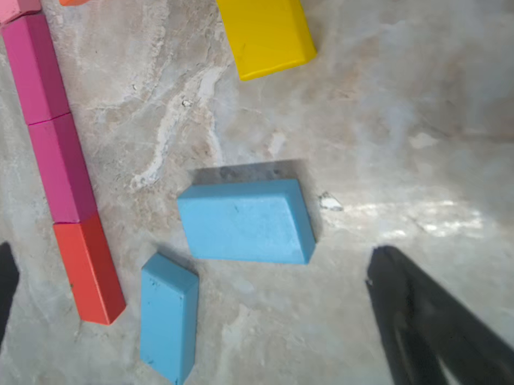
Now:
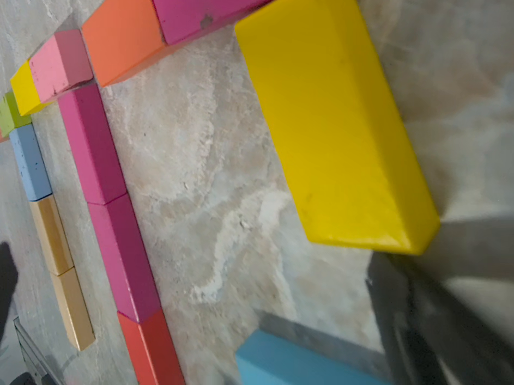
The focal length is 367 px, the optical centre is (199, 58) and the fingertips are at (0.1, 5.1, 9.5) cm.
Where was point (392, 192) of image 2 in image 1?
[295, 29]
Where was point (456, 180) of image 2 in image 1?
[325, 27]
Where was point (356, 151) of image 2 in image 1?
[275, 9]
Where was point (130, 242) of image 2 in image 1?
[72, 155]
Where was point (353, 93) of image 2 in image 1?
out of view
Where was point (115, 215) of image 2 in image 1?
[60, 130]
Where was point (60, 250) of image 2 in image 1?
out of view
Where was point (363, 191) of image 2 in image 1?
[277, 33]
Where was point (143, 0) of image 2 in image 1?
out of view
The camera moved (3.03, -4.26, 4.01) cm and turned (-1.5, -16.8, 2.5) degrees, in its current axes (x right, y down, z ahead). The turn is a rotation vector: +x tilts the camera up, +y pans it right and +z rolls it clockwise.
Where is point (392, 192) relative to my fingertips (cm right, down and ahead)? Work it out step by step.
Same point in image 1: (295, 29)
Lens distortion: small
Corrected for the turn = (295, 29) rotated by (1.5, 16.8, -2.5) degrees = (422, 7)
Shift in y = 7 − 192 = -185 px
Pixels from centre = 7 − 58 = -51 px
Depth = (focal length × move down − pixels from centre × move ahead) ÷ shift = (367 × (-4.26) − (-51) × 4.01) ÷ (-185) = (-1563.42 − (-204.51)) ÷ (-185) = -1358.91 ÷ (-185) = 7.3 cm
Right of the camera ≈ 3.9 cm
Down from the camera ≈ 2.5 cm
From the fingertips = (right, down, depth) − fingertips = (3.9, 2.5, 7.3) − (0.1, 5.1, 9.5) = (3.8, -2.6, -2.2) cm
Between the fingers? no
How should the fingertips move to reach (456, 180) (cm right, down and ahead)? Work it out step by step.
Same point in image 1: (325, 27)
Lens distortion: small
Corrected for the turn = (325, 27) rotated by (1.5, 16.8, -2.5) degrees = (462, 2)
Shift in y = 2 − 180 = -178 px
Pixels from centre = 2 − 58 = -56 px
Depth = (focal length × move down − pixels from centre × move ahead) ÷ shift = (367 × (-4.26) − (-56) × 4.01) ÷ (-178) = (-1563.42 − (-224.56)) ÷ (-178) = -1338.86 ÷ (-178) = 7.5 cm
Right of the camera ≈ 5.3 cm
Down from the camera ≈ 2.3 cm
From the fingertips = (right, down, depth) − fingertips = (5.3, 2.3, 7.5) − (0.1, 5.1, 9.5) = (5.2, -2.8, -2.0) cm
Between the fingers? no
